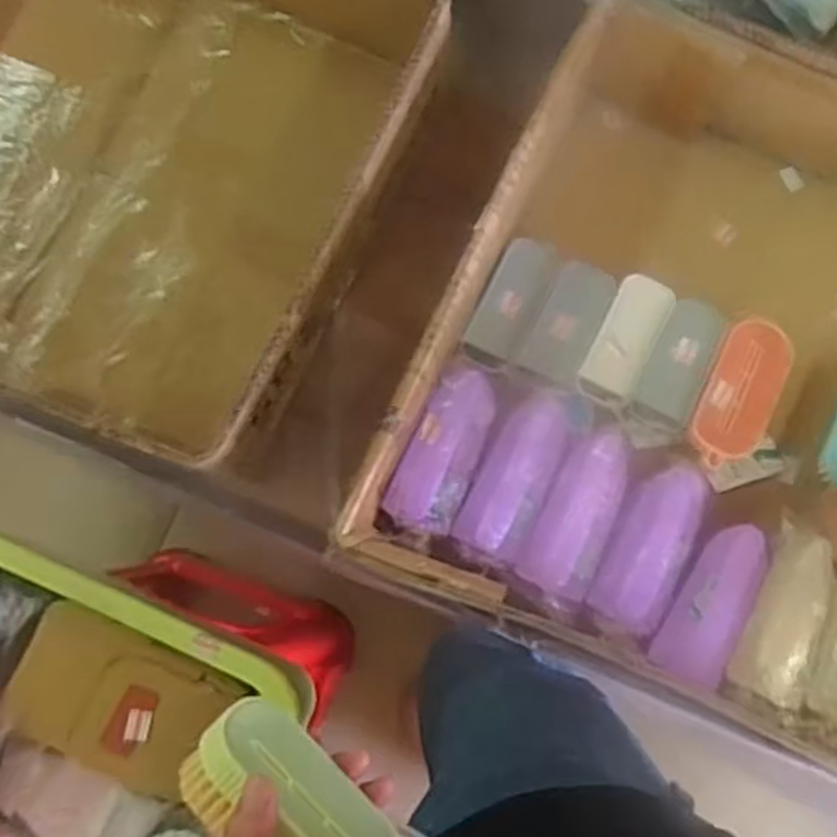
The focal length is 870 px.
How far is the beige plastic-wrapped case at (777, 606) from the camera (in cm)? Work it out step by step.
Opposite edges: (812, 527), (757, 700)
Actual size ≈ 13.9 cm
Size in the image = √((812 - 757)² + (700 - 527)²) = 182 px
Depth = focal length · actual size / size in the image = 870 · 13.9 / 182 = 66.4 cm
